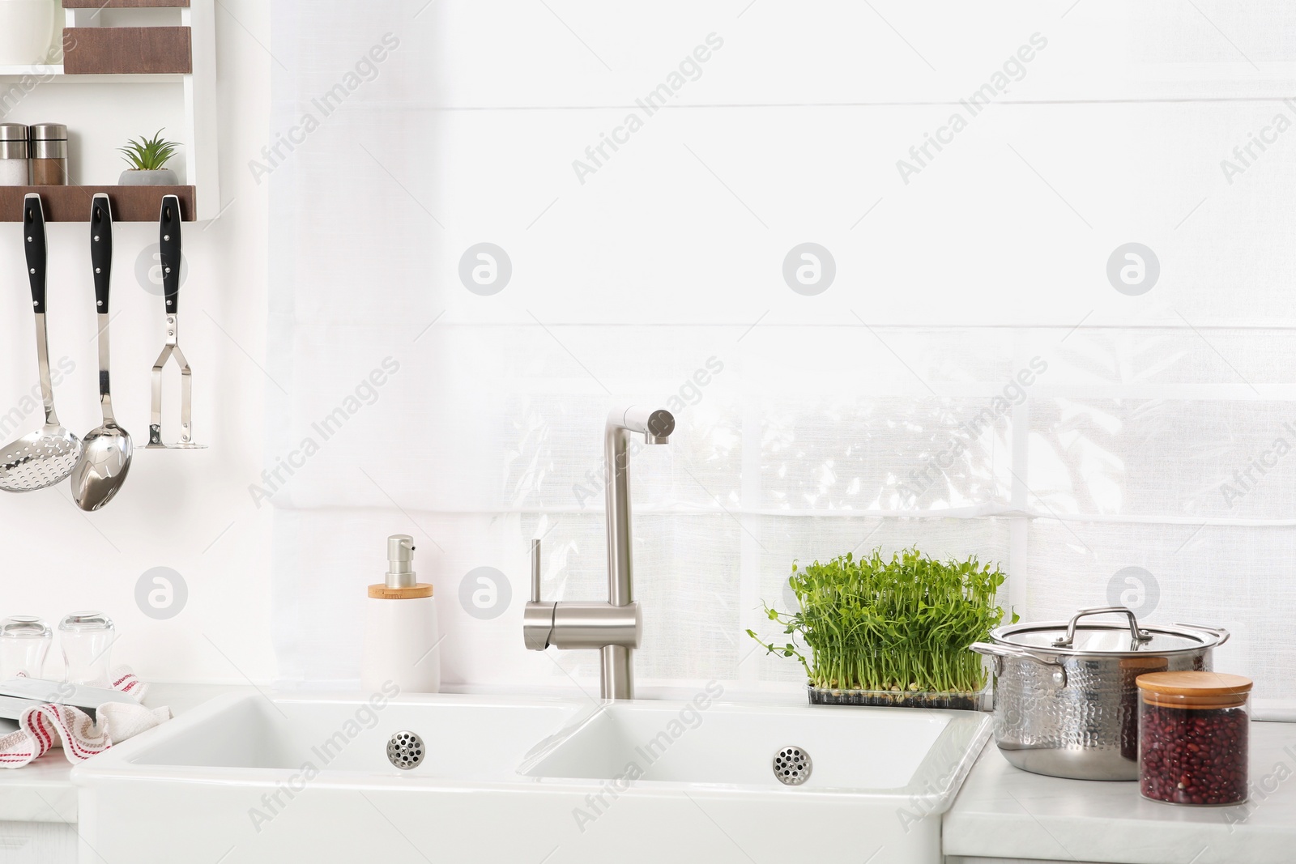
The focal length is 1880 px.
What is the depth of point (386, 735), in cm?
205.6
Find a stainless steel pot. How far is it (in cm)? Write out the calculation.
Position in the image: (1082, 689)
Endpoints: (995, 731), (1225, 630)
Size in the image = sqrt((1225 - 995)**2 + (731 - 630)**2) = 251 px
Actual size ~ 24.1 cm
Distance from the camera = focal length * actual size / size in the image = 1880 * 24.1 / 251 = 180.5 cm
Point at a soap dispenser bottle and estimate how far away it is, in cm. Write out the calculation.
Position in the image: (401, 627)
Endpoints: (399, 534), (402, 692)
Size in the image = sqrt((402 - 399)**2 + (692 - 534)**2) = 158 px
Actual size ~ 17.8 cm
Distance from the camera = focal length * actual size / size in the image = 1880 * 17.8 / 158 = 211.8 cm
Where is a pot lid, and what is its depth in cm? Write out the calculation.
Position in the image: (1110, 635)
Endpoints: (991, 635), (1226, 637)
Size in the image = sqrt((1226 - 991)**2 + (637 - 635)**2) = 235 px
Actual size ~ 23.9 cm
Distance from the camera = focal length * actual size / size in the image = 1880 * 23.9 / 235 = 191.2 cm
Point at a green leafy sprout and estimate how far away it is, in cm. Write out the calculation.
Position in the image: (892, 622)
Endpoints: (747, 632), (1016, 619)
Size in the image = sqrt((1016 - 747)**2 + (632 - 619)**2) = 269 px
Actual size ~ 29.0 cm
Distance from the camera = focal length * actual size / size in the image = 1880 * 29.0 / 269 = 202.7 cm
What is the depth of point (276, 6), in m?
2.184
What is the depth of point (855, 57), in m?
2.108
